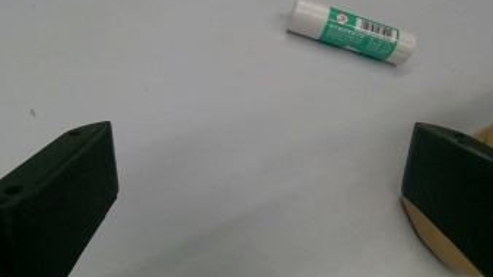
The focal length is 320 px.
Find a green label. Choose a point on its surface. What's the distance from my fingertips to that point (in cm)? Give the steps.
Where the fingertips would meet: at (266, 153), depth ≈ 11.4 cm
Green label: at (352, 32), depth ≈ 23.7 cm
Forward = object depth - fingertip depth = 23.7 - 11.4 = 12.3 cm
Right of the fingertips ≈ 7.5 cm
Down from the fingertips ≈ -8.3 cm
Distance = √(forward² + right² + down²) = √(12.3² + 7.5² + (-8.3)²) = 16.6 cm
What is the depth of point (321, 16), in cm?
23.5
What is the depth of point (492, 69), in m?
0.282
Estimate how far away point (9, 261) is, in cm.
6.0
